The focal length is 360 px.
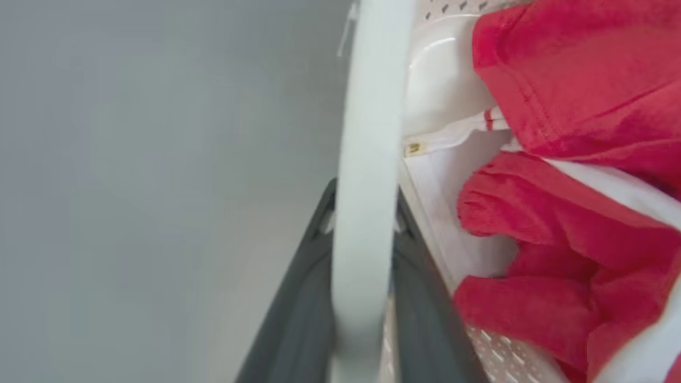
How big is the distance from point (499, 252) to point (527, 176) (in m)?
0.056

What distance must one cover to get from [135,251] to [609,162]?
24.7 cm

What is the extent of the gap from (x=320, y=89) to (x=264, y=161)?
5.4 centimetres

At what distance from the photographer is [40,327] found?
218 mm

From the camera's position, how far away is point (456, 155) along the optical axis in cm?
18.9

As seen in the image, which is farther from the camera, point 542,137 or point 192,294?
point 192,294

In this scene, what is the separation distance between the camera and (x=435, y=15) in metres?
0.175

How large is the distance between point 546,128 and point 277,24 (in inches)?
6.00

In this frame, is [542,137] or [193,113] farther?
[193,113]

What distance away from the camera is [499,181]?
165mm

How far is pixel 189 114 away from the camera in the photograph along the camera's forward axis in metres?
0.206

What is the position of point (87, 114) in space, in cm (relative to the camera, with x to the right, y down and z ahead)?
(-14.4, -4.4, 20.1)

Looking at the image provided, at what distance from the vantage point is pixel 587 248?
0.501 ft

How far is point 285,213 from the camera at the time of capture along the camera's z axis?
0.220 meters

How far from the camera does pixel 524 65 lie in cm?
15.4

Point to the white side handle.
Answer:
[369,61]

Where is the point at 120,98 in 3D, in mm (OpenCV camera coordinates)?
(-124, -53, 202)

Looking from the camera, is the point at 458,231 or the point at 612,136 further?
the point at 458,231
